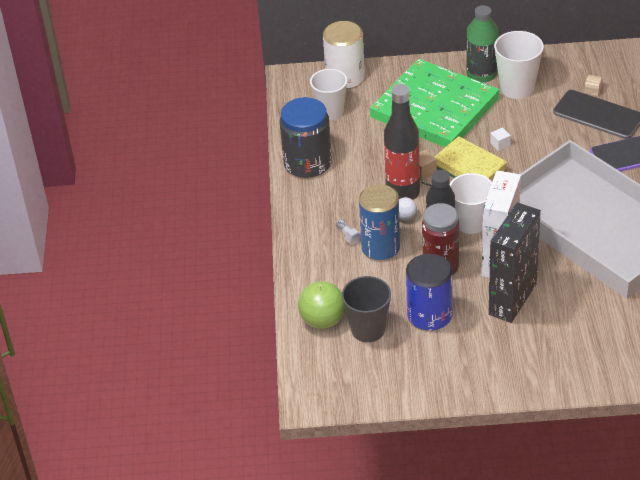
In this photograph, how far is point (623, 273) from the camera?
8.806ft

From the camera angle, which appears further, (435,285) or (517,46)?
(517,46)

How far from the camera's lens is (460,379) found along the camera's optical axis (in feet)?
8.36

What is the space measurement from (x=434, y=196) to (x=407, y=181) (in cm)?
14.2

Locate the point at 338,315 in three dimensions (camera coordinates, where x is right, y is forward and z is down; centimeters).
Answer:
(3.0, 260.5, 12.1)

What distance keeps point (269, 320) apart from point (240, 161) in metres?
0.57

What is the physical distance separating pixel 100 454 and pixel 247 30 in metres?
1.51

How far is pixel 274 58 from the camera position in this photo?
3.33m

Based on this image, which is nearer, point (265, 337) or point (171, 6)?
point (265, 337)

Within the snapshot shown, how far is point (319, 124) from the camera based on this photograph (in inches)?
110.87

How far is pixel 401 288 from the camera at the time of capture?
269.2 centimetres

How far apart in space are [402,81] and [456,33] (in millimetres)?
325

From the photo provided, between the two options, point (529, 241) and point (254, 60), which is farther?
point (254, 60)

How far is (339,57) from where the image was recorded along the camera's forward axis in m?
3.00

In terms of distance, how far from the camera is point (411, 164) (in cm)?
277.8

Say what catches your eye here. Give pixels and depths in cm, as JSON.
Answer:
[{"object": "cube", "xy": [500, 139], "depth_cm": 289.9}]

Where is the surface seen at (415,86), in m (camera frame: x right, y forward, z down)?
(0.178, 3.019, -0.286)

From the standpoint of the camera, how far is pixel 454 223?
2622 mm
